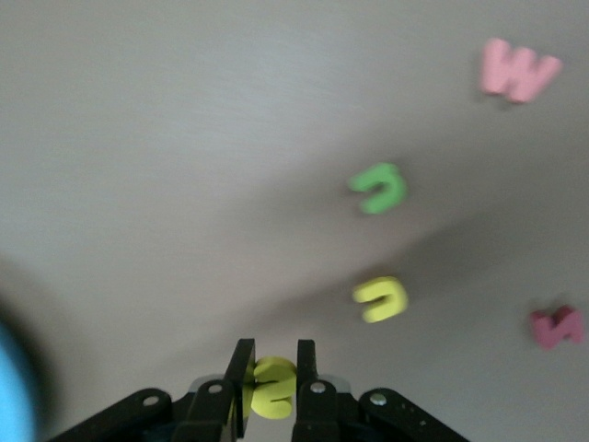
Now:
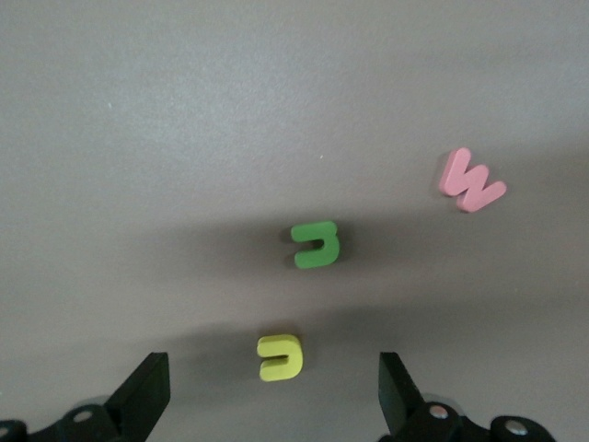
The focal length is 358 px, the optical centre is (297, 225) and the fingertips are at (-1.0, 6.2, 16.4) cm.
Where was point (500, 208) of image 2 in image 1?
[560, 85]
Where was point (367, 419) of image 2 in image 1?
[476, 338]
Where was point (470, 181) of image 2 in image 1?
[515, 70]
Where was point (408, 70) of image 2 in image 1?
out of view
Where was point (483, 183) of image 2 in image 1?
[532, 67]
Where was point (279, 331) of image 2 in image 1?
[372, 275]
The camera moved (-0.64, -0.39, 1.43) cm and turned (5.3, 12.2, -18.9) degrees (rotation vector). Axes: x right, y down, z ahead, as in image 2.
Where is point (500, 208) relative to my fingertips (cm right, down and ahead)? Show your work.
Match in image 1: (560, 85)
Lens distortion: small
Corrected for the turn = (560, 85) rotated by (-5.3, -12.2, 18.9) degrees = (475, 203)
Disparity in x = 475 - 500 = -25 px
Pixels from centre = 475 - 297 = 178 px
Depth = (focal length * move right - pixels from centre * move ahead) / disparity = (358 * (-0.64) - 178 * 1.43) / (-25) = (-229.12 - 254.54) / (-25) = -483.66 / (-25) = 19.3 cm
Right of the camera = (x - centre x) * depth / focal length = (500 - 297) * 19.3 / 358 = 10.9 cm
Down from the camera = (y - centre y) * depth / focal length = (208 - 225) * 19.3 / 358 = -0.9 cm
Offset = (right, down, depth) - fingertips = (10.9, -0.9, 19.3) - (-1.0, 6.2, 16.4) = (11.9, -7.1, 2.9) cm
Between the fingers? no
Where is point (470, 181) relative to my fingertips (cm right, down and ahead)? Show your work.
Match in image 1: (515, 70)
Lens distortion: small
Corrected for the turn = (515, 70) rotated by (-5.3, -12.2, 18.9) degrees = (446, 178)
Disparity in x = 446 - 470 = -24 px
Pixels from centre = 446 - 297 = 149 px
Depth = (focal length * move right - pixels from centre * move ahead) / disparity = (358 * (-0.64) - 149 * 1.43) / (-24) = (-229.12 - 213.07) / (-24) = -442.19 / (-24) = 18.4 cm
Right of the camera = (x - centre x) * depth / focal length = (470 - 297) * 18.4 / 358 = 8.9 cm
Down from the camera = (y - centre y) * depth / focal length = (181 - 225) * 18.4 / 358 = -2.3 cm
Offset = (right, down, depth) - fingertips = (8.9, -2.3, 18.4) - (-1.0, 6.2, 16.4) = (9.9, -8.5, 2.0) cm
Between the fingers? no
